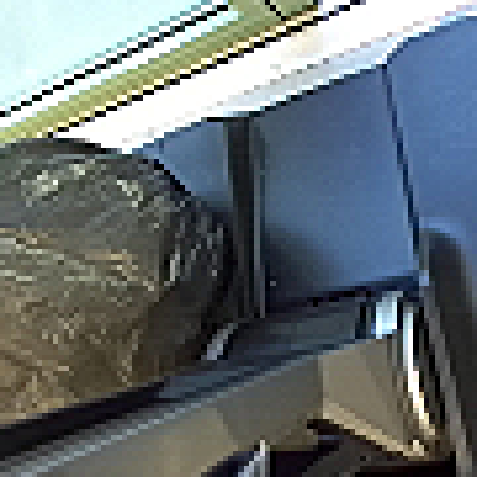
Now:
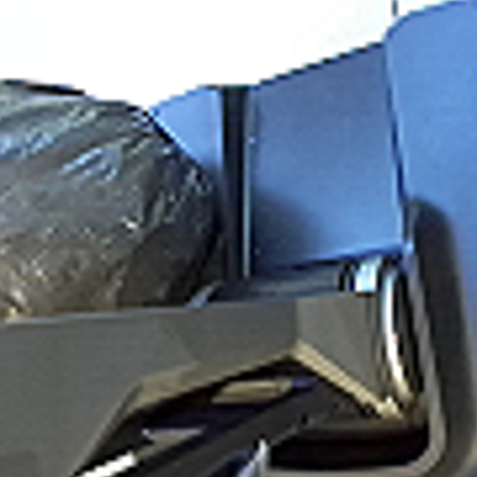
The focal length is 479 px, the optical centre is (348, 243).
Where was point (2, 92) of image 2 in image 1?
[18, 155]
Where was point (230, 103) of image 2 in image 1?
[235, 134]
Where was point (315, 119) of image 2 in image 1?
[321, 146]
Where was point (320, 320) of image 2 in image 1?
[344, 374]
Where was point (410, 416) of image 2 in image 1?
[437, 454]
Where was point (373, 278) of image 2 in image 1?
[394, 318]
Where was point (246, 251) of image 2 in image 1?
[260, 288]
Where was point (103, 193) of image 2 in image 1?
[119, 254]
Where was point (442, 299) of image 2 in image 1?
[461, 331]
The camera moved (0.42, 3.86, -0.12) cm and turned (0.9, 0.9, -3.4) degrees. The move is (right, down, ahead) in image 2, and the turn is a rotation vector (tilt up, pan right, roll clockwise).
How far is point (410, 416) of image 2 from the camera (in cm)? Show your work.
Match in image 1: (437, 454)
Lens distortion: small
With the camera's turn undone = (437, 454) rotated by (-0.9, -0.9, 3.4) degrees = (417, 467)
Parallax in y = 467 - 416 = 51 px
Pixels from centre = 467 - 243 = 224 px
Depth = (focal length * move down - pixels from centre * move ahead) / parallax = (479 * 3.86 - 224 * (-0.12)) / 51 = (1848.94 - (-26.88)) / 51 = 1875.82 / 51 = 36.8 cm
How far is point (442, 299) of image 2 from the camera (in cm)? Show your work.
Match in image 1: (461, 331)
Lens distortion: small
With the camera's turn undone = (461, 331) rotated by (-0.9, -0.9, 3.4) degrees = (448, 345)
Parallax in y = 345 - 299 = 46 px
Pixels from centre = 345 - 243 = 102 px
Depth = (focal length * move down - pixels from centre * move ahead) / parallax = (479 * 3.86 - 102 * (-0.12)) / 46 = (1848.94 - (-12.24)) / 46 = 1861.18 / 46 = 40.5 cm
